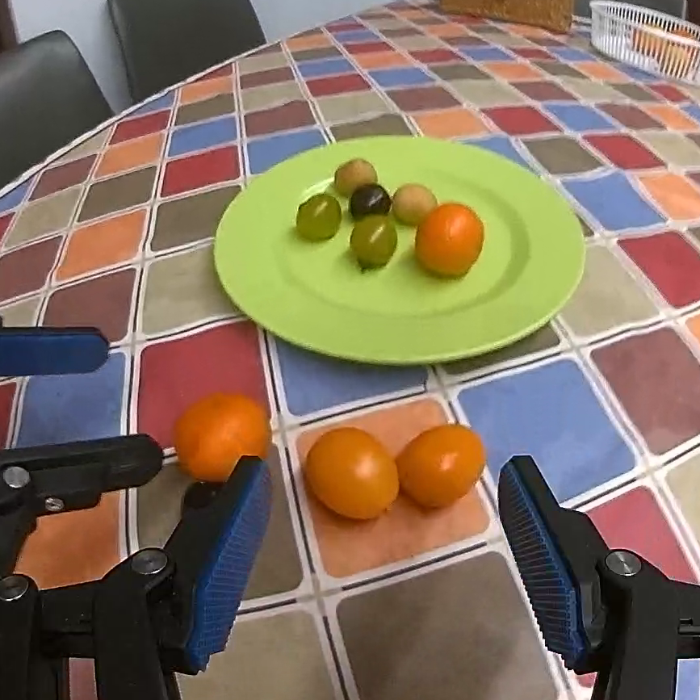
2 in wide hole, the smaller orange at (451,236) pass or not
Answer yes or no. yes
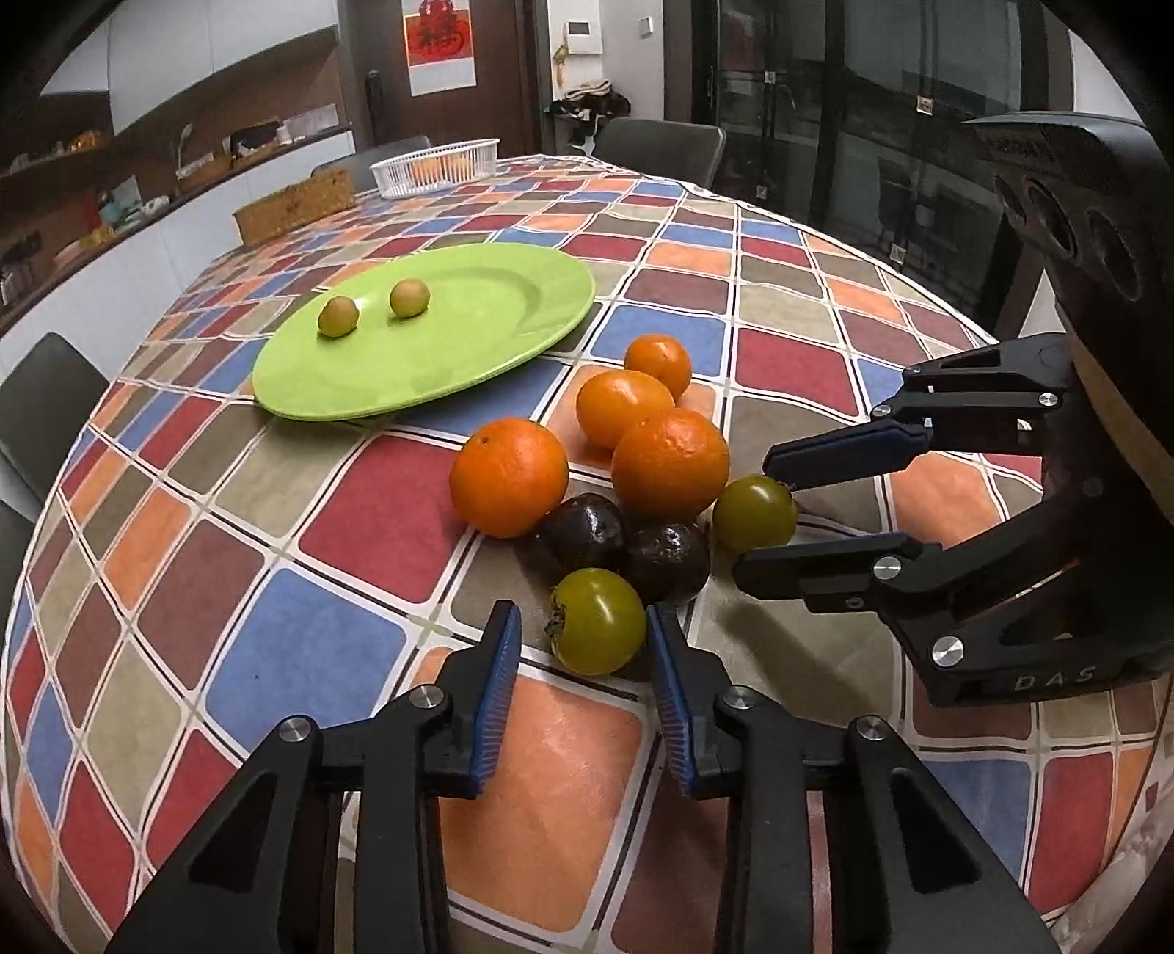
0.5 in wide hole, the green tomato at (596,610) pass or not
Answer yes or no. no
